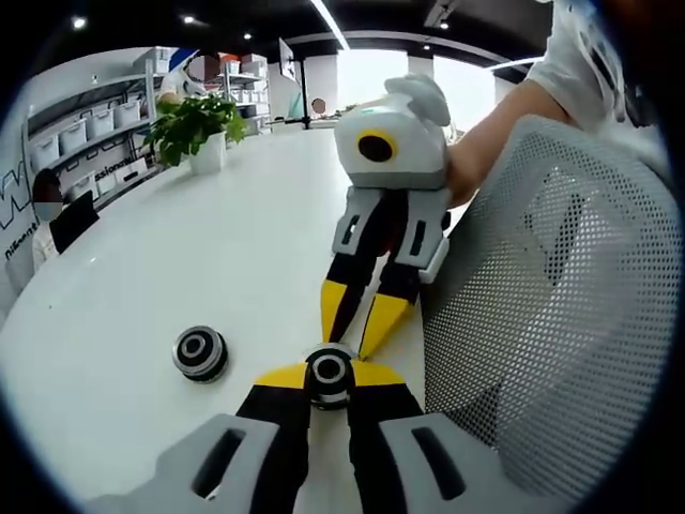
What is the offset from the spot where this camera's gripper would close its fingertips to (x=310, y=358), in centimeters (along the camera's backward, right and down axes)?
(-1.2, -2.1, 0.1)

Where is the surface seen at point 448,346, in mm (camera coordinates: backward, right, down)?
(-158, 89, 69)

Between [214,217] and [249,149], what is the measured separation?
2.539ft

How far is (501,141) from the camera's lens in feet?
0.536

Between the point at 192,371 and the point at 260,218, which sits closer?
the point at 192,371

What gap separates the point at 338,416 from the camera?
0.374 ft

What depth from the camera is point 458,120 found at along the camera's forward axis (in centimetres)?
389.1

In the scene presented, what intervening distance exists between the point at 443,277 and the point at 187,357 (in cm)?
21.9

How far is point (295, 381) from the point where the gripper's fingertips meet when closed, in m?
0.035

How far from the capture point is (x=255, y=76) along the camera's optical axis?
293.7 centimetres

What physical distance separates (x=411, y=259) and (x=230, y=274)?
0.589ft

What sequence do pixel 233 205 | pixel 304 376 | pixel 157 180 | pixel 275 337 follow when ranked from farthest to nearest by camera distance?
pixel 157 180
pixel 233 205
pixel 275 337
pixel 304 376

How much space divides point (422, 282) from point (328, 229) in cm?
17.0

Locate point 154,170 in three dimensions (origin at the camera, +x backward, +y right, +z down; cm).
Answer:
(-166.6, -196.2, -95.2)

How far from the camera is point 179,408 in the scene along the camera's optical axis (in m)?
0.104

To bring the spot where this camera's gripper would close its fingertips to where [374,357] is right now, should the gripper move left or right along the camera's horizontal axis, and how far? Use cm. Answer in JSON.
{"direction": "right", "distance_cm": 2.1}

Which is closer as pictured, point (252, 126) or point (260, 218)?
point (260, 218)

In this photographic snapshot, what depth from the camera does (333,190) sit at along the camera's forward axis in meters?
0.400

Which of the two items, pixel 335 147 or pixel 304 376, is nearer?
pixel 304 376

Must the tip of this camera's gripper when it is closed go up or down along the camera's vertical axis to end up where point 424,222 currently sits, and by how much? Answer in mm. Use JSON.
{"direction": "up", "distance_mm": 84}

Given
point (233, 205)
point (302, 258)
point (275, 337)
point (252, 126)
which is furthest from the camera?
point (252, 126)

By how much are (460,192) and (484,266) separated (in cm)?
7.6

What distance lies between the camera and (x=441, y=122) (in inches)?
4.86

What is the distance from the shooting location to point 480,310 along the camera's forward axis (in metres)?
0.146

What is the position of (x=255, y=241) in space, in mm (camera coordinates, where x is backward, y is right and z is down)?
(-268, -104, -24)

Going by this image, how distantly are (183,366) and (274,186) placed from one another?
1.281ft

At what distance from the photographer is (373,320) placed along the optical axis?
0.134 meters
